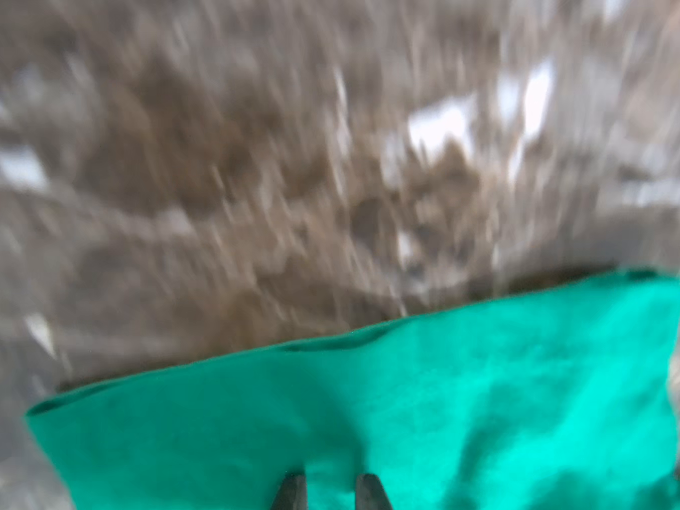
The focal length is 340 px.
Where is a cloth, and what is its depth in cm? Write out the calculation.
Location: (501, 407)
Endpoints: (35, 436), (677, 436)
Size in pixels = 677 − 35 = 642 px
Real size ≈ 19.7 cm
Depth = focal length × real size / size in pixels = 340 × 19.7 / 642 = 10.4 cm
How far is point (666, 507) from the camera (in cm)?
12.4
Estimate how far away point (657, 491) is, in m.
0.123
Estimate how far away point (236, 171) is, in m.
0.078
